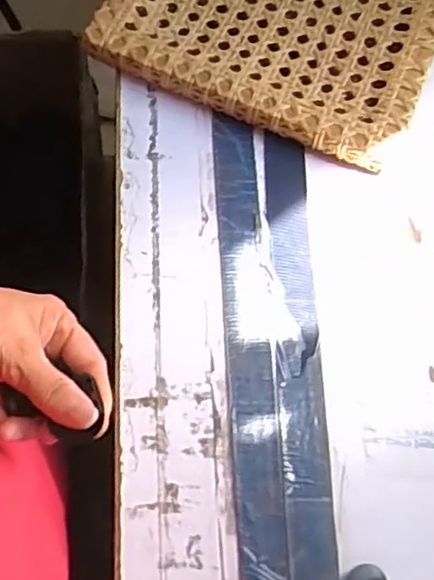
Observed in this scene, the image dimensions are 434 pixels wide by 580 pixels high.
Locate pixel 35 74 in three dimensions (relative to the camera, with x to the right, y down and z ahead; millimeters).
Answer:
(-292, -347, 1004)

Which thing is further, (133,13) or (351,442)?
(133,13)

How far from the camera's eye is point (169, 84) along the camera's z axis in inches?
23.71

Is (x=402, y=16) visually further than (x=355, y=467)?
Yes

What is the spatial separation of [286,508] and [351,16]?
468mm

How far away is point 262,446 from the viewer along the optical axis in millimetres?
524

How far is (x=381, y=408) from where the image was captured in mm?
540

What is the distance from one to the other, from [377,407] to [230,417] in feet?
0.392

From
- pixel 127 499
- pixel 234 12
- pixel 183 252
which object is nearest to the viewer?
pixel 127 499

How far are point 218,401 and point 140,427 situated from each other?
65mm

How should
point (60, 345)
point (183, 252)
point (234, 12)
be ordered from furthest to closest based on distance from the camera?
point (234, 12) > point (183, 252) > point (60, 345)

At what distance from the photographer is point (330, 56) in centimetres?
62.7

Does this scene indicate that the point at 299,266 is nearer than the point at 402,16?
Yes

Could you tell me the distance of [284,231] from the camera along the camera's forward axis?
58.3cm

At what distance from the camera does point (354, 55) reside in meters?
0.630

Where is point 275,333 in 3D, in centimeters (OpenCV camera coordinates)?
(4.8, 3.6, 54.7)

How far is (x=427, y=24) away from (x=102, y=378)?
483mm

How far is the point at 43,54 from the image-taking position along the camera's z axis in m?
0.988

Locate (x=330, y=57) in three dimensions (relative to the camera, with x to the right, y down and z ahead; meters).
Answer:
(0.112, -0.228, 0.628)

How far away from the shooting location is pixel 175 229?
573mm

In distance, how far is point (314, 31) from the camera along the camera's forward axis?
2.091 feet

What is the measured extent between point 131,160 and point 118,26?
136 millimetres

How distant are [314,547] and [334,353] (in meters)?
0.149
